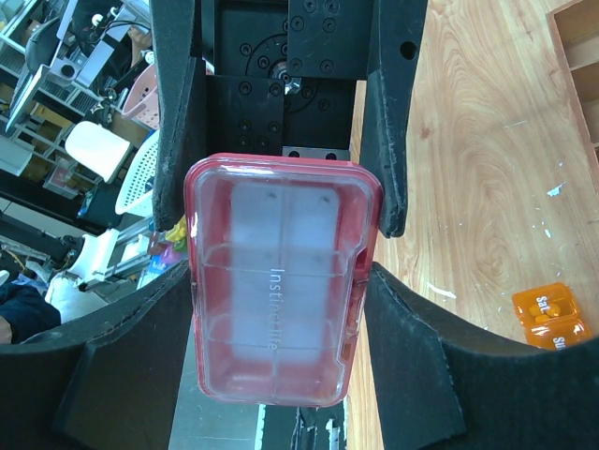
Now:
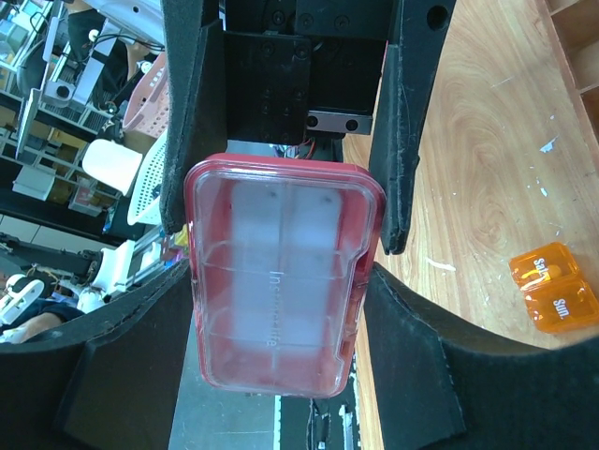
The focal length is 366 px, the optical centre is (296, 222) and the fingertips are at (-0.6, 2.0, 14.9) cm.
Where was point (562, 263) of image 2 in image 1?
[562, 303]
